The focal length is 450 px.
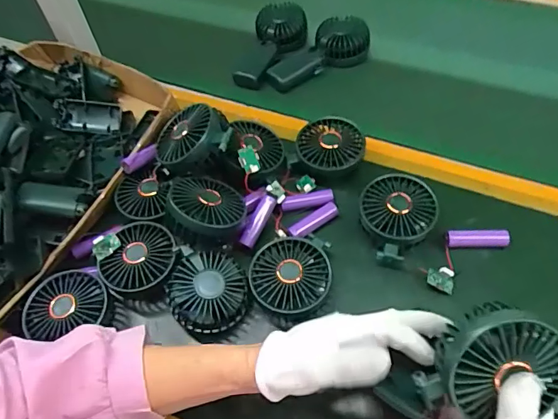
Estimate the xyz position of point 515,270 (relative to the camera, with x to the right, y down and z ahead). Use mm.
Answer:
(266, 69, 505)

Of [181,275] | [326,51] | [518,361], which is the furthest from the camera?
[326,51]

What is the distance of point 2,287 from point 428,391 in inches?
17.11

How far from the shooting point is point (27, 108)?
2.005 ft

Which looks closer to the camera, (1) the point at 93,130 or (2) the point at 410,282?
(2) the point at 410,282

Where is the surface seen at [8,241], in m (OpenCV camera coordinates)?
(-0.306, 0.037, 0.508)

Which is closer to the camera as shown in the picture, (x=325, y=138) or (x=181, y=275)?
(x=181, y=275)

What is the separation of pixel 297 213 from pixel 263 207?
44mm

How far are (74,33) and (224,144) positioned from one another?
35.5 cm

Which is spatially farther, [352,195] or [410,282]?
[352,195]

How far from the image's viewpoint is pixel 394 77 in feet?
2.27

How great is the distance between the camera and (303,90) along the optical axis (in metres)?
0.70

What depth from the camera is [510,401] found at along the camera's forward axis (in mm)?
304

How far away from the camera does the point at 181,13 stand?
2.687 ft

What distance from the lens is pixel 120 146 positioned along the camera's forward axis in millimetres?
619

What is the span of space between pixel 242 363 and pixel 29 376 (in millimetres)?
167

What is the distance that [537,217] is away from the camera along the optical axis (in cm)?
53.4

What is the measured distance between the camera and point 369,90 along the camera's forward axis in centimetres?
70.2

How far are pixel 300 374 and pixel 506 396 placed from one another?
142mm

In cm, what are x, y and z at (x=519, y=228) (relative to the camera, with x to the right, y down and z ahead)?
(28.3, 2.3, 52.8)

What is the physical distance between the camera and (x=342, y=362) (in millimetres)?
329

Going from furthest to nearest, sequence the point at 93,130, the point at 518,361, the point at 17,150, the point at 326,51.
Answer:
the point at 326,51, the point at 93,130, the point at 17,150, the point at 518,361

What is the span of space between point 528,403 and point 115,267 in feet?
1.32
